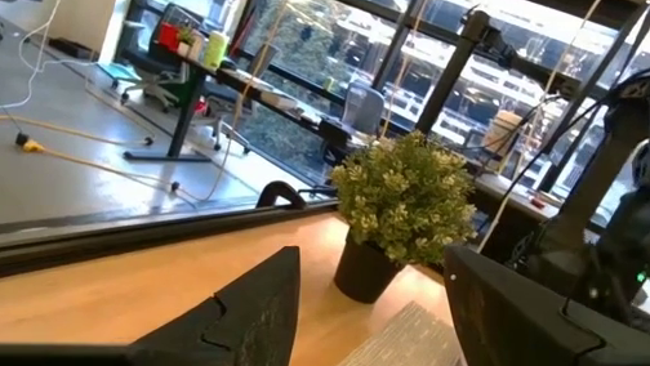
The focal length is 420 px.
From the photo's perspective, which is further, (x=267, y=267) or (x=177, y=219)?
(x=177, y=219)

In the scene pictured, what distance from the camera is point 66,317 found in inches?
12.29

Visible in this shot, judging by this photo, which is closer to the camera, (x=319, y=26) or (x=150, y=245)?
(x=150, y=245)

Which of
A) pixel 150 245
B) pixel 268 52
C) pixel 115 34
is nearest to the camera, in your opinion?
pixel 150 245

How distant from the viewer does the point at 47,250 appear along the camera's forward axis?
1.161 ft

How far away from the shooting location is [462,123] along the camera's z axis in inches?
128.89

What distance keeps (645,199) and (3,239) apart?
1.977ft

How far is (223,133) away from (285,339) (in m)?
4.24

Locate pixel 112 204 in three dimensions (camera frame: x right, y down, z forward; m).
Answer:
(-1.244, 0.126, 2.436)

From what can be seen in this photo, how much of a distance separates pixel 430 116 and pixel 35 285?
106.7 cm

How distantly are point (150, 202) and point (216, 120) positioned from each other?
1834mm

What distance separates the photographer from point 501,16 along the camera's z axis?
3.17 metres

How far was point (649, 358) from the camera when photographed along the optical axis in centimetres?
4.5

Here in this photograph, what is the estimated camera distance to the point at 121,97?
4504mm

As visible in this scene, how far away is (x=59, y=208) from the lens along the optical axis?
2.17 m

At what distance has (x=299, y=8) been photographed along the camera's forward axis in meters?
4.02

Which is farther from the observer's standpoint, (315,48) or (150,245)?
(315,48)

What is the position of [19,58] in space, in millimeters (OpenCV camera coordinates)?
(-3109, -1266, 4253)

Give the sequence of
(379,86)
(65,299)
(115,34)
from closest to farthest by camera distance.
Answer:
(65,299) → (379,86) → (115,34)

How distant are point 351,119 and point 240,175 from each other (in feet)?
3.63

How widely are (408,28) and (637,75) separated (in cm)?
318.7

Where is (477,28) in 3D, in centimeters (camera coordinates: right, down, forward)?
(40.4, -40.7, 110.8)

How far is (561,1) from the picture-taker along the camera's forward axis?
298.0 centimetres
